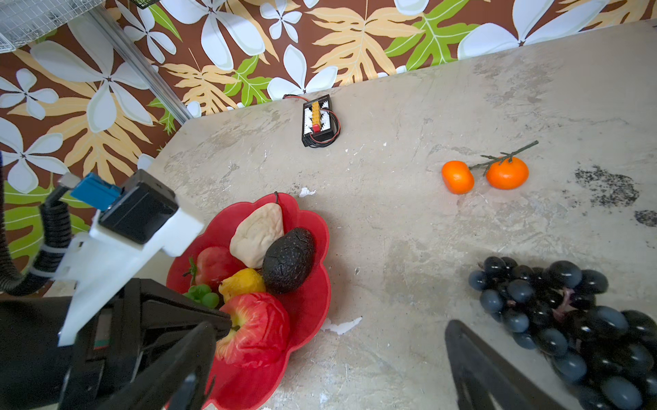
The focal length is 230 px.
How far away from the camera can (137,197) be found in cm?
12.9

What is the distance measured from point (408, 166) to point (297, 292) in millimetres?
246

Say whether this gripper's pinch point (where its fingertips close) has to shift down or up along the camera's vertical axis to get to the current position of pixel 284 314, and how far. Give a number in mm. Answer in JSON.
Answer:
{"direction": "down", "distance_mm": 58}

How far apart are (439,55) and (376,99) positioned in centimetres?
18.1

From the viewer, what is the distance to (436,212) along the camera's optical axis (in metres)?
0.310

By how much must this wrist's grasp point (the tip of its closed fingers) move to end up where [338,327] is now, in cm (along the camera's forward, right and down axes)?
(17.5, 1.4, 8.5)

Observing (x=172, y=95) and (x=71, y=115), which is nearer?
(x=71, y=115)

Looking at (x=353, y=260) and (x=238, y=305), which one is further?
(x=353, y=260)

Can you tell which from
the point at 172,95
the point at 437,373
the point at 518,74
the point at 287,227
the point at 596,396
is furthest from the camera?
the point at 172,95

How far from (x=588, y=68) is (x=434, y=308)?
1.458 ft

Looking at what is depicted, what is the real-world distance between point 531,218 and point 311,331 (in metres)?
0.276

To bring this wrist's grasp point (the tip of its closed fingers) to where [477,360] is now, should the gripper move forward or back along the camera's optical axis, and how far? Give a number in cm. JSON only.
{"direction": "back", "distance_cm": 2.0}

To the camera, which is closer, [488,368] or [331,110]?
[488,368]

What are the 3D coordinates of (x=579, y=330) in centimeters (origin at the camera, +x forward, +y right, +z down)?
(16.9, 18.5, 8.7)

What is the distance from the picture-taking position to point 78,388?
115 millimetres

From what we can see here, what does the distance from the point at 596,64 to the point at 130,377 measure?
660 mm

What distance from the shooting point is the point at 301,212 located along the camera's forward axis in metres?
0.319

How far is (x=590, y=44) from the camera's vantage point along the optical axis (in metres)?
0.396

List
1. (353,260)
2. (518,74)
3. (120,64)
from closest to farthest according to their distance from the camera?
(353,260) < (518,74) < (120,64)

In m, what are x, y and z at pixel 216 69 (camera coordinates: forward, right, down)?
(0.679, -0.328, -0.371)

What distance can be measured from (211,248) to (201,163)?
0.349 meters

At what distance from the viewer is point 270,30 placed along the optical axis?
0.566 meters

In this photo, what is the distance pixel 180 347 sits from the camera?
0.077 m

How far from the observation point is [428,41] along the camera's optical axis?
50.9 cm

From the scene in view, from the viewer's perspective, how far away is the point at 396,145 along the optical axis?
0.406 metres

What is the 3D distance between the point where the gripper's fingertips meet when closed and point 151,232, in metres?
0.118

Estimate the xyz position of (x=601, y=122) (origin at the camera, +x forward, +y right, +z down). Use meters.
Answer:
(0.308, 0.365, -0.102)
